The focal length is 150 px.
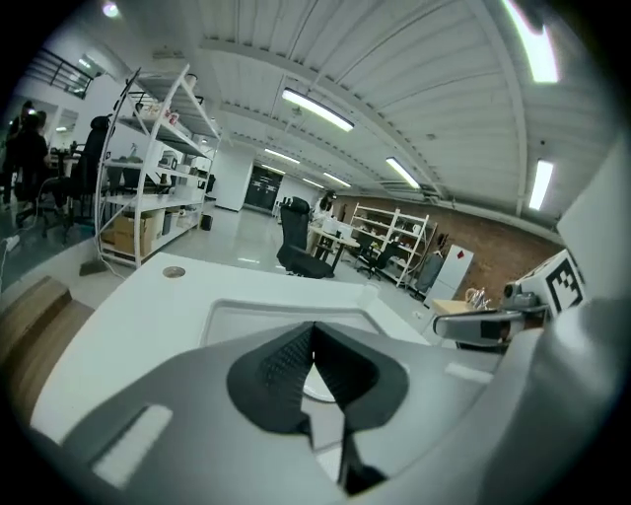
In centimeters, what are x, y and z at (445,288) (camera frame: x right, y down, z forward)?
(241.4, 69.5, 219.3)

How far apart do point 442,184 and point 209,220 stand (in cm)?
452.9

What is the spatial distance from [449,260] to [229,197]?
6077mm

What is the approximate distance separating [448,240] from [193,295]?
371.1cm

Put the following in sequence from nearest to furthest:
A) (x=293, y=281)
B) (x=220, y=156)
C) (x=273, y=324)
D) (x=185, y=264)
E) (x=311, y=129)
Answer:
(x=273, y=324) → (x=185, y=264) → (x=293, y=281) → (x=311, y=129) → (x=220, y=156)

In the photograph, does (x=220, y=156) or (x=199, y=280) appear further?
(x=220, y=156)

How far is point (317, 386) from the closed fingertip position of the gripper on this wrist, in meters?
0.131

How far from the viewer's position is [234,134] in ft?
11.025

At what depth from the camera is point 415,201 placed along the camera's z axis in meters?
3.197

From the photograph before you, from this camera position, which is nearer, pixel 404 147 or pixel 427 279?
pixel 404 147

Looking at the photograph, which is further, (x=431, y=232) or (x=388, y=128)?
(x=431, y=232)

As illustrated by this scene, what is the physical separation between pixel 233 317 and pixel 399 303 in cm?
267.0

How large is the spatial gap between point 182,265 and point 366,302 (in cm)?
49.5

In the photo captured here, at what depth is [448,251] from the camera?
2.408m

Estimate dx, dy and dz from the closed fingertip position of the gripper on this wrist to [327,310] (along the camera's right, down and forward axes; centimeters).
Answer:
(2.1, 7.7, 20.5)

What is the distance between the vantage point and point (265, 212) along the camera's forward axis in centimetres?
455.9

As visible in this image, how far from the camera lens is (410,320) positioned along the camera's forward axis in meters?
1.787

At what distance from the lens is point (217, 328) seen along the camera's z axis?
0.178m

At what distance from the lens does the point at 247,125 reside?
2831 mm

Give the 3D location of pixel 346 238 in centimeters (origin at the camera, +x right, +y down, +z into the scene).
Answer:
(47.0, -18.9, 215.2)

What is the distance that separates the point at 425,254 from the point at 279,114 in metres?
4.238

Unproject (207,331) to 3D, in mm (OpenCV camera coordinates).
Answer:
(-146, 111, 163)

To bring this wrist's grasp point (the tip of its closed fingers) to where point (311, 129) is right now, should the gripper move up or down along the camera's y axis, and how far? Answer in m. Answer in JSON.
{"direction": "up", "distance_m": 2.515}

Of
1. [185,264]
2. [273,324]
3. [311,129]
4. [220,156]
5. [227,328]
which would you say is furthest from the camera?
[220,156]

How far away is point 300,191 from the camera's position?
14.501ft

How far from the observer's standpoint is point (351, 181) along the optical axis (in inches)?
169.59

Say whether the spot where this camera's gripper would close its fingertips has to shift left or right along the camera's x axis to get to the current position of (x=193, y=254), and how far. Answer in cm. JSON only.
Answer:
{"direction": "left", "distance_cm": 144.3}
